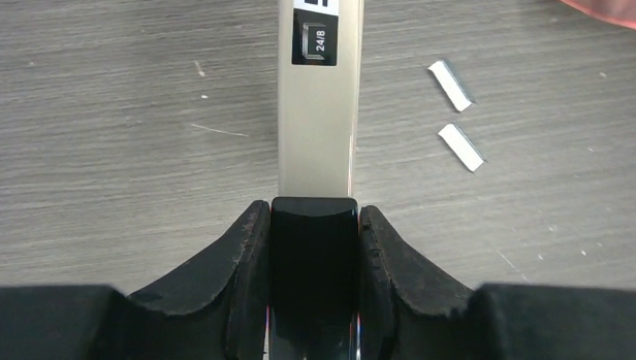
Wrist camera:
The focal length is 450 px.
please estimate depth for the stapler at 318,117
12.0 cm
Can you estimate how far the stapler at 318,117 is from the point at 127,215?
21.8 cm
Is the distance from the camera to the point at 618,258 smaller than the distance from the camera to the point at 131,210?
no
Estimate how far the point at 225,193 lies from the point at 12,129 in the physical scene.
13.7 cm
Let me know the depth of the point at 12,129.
27.4 cm
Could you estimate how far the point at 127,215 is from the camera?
29.4 cm
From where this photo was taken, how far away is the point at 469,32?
28.9 cm
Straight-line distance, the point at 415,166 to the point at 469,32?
9.5 cm
